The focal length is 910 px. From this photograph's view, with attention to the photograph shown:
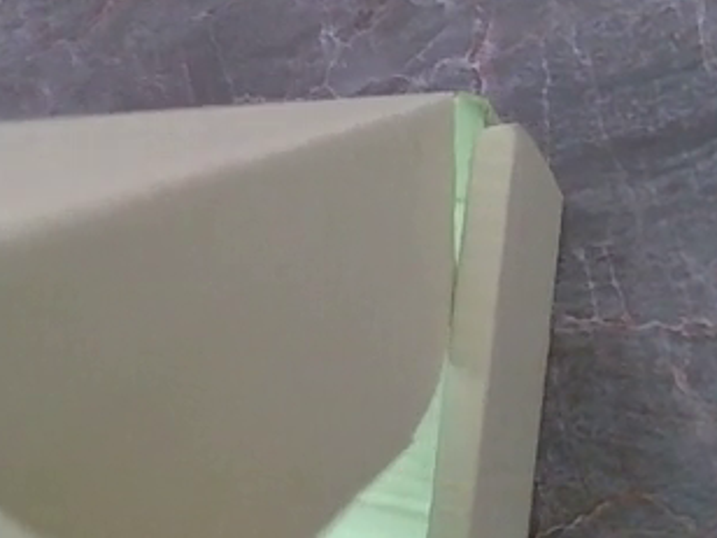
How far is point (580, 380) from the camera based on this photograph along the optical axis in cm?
15.6

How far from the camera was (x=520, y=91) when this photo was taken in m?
0.17

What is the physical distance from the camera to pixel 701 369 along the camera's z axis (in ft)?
0.48

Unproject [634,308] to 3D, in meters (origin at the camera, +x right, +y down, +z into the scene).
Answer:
(0.045, 0.007, 0.154)

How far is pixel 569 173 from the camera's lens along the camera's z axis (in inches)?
6.43

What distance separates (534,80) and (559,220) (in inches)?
1.06

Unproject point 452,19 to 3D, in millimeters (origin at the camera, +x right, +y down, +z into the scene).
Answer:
(18, -48, 179)

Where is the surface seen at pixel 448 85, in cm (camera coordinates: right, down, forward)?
(1.7, -3.5, 17.7)

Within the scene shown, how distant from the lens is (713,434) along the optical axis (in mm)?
146

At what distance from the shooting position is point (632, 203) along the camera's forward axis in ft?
0.52

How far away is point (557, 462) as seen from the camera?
0.15 m

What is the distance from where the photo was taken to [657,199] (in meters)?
0.16

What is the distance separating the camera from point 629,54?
0.16 m
